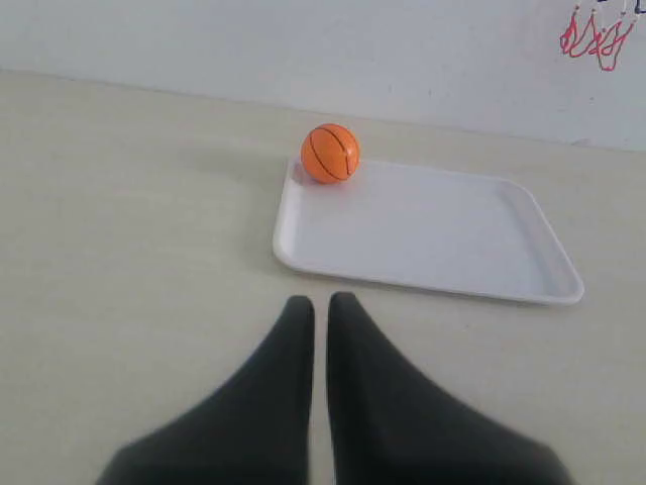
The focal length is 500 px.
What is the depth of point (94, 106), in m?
0.595
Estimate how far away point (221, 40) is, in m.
0.617
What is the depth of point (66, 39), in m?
0.621
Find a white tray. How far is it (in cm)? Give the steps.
Position in the image: (443, 263)
Opposite edges: (279, 207), (562, 247)
Span in the image = √((562 − 279)² + (247 − 207)²) = 286 px
Actual span ≈ 26.2 cm
Distance from the camera = focal length × actual span ÷ span in the image = 500 × 26.2 ÷ 286 = 45.8 cm
